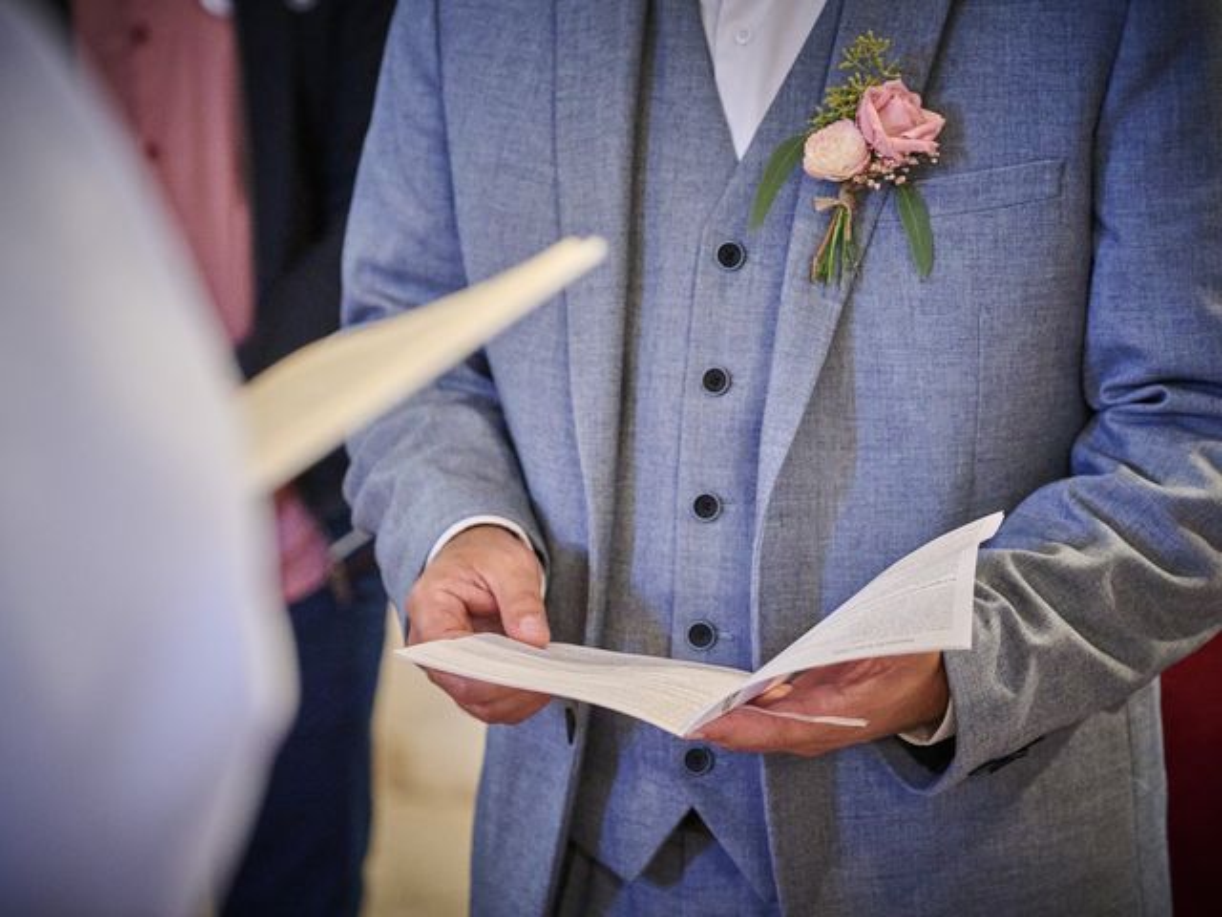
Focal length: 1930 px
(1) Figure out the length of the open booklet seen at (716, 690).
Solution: 26.8 centimeters.
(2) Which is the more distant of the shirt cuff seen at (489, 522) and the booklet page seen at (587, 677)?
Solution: The shirt cuff.
